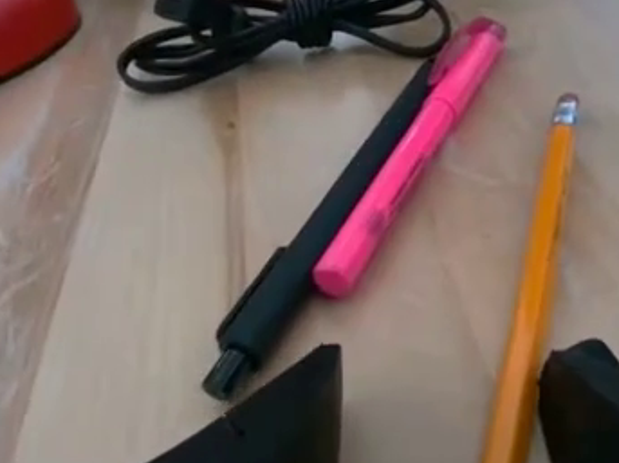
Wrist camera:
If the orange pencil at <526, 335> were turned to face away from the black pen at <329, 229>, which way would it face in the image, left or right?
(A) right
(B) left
A
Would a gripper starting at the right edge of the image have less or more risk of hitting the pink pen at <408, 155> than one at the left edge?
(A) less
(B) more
B
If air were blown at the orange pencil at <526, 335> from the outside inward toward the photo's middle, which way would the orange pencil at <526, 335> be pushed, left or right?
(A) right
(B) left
B
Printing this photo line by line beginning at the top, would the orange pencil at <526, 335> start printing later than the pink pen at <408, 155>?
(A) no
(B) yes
B
